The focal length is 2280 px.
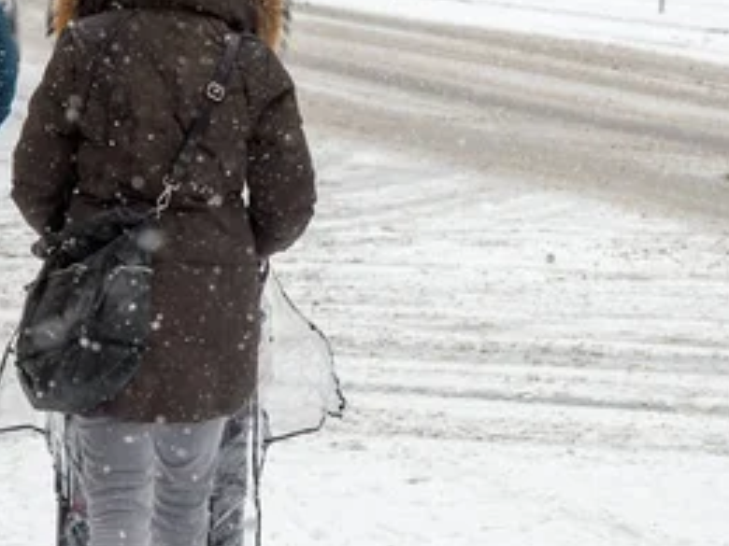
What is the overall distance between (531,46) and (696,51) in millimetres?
1761

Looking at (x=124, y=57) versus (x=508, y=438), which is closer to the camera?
(x=124, y=57)

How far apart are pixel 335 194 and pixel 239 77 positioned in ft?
30.1

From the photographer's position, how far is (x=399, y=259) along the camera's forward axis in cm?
1148

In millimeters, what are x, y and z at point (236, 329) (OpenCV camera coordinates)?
(-258, 114, 4627)

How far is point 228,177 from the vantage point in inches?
180

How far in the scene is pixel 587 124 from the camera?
56.7ft

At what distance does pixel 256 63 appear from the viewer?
4598mm

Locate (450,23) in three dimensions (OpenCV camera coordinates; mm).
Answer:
(1045, -3047, 27880)

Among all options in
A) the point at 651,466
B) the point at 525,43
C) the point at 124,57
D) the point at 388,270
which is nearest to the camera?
the point at 124,57

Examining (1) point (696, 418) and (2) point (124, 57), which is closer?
(2) point (124, 57)

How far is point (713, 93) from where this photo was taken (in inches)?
768

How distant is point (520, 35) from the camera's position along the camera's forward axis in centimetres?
2605

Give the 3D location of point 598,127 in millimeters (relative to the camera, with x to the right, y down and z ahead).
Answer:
(1743, -1088, 17103)

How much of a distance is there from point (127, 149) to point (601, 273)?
6.75m

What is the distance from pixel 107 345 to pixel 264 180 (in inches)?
19.1

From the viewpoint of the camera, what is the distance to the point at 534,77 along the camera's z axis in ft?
68.8

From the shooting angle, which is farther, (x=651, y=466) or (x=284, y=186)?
(x=651, y=466)

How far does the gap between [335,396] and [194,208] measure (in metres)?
0.98

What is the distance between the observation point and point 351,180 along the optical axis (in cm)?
1432

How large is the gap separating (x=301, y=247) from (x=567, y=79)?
9364 millimetres

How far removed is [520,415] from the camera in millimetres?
8126

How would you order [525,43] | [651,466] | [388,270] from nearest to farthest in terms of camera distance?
[651,466]
[388,270]
[525,43]
